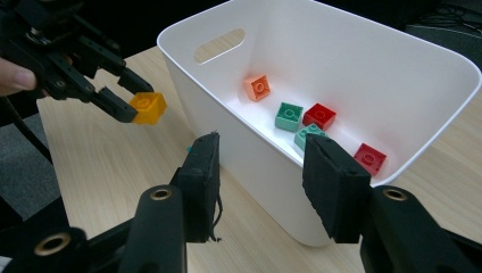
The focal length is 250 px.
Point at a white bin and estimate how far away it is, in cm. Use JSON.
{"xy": [397, 85], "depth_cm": 25.8}
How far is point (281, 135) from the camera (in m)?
0.35
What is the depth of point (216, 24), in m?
0.31
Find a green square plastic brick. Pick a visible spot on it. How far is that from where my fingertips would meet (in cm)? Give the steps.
Where the fingertips would meet: pixel (260, 150), depth ≈ 11.2 cm
Green square plastic brick: pixel (288, 116), depth ≈ 33.9 cm
Forward = object depth - fingertip depth = 33.9 - 11.2 = 22.7 cm
Right of the fingertips ≈ 5.6 cm
Down from the fingertips ≈ -3.3 cm
Distance = √(forward² + right² + down²) = √(22.7² + 5.6² + (-3.3)²) = 23.6 cm
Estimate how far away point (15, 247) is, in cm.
34.1
